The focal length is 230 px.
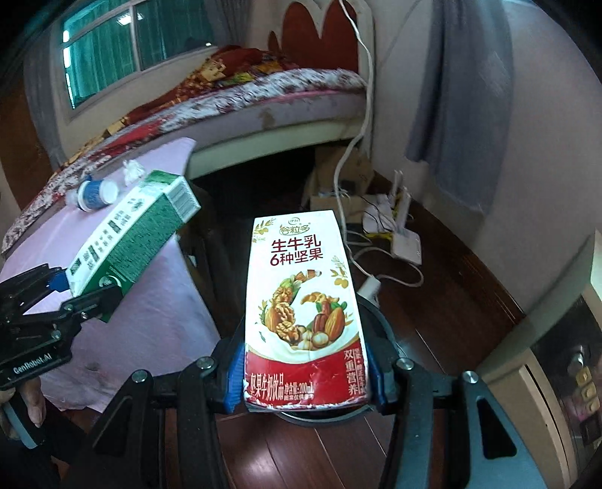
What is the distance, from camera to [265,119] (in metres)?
0.692

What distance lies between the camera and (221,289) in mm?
623

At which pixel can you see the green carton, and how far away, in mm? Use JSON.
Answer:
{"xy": [132, 237], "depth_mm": 129}

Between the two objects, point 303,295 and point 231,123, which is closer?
point 303,295

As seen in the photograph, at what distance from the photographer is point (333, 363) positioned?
0.268ft

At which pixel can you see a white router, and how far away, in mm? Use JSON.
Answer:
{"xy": [403, 240], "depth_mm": 745}

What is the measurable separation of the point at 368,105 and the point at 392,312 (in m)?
0.805

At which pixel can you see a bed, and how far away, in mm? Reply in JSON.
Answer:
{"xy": [245, 101], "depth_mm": 625}

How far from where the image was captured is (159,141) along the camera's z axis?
0.573 m

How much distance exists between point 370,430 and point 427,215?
764mm

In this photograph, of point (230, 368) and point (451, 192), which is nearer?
point (230, 368)

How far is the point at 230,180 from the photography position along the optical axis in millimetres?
1079

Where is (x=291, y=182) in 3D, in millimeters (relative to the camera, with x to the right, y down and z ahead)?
(-62, -390, 1137)

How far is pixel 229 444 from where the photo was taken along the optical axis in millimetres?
406

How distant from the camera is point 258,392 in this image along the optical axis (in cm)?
7.6

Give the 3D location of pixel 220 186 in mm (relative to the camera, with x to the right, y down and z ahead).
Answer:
(-404, -352, 1026)

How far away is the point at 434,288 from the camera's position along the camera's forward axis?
2.160 ft

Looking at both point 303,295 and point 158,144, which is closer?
point 303,295

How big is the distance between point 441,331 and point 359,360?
24.93 inches

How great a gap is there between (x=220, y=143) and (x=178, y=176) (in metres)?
0.663
